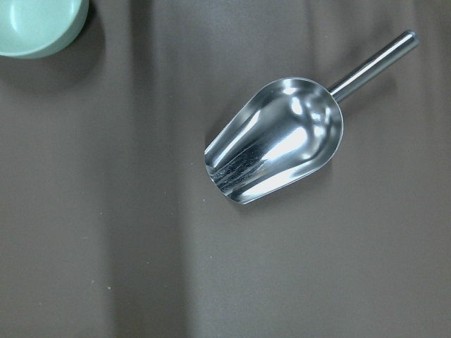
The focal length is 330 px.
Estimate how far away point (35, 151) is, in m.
0.362
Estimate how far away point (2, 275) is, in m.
0.363
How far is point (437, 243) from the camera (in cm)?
35.5
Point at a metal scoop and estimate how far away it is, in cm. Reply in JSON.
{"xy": [284, 135], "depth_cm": 33.7}
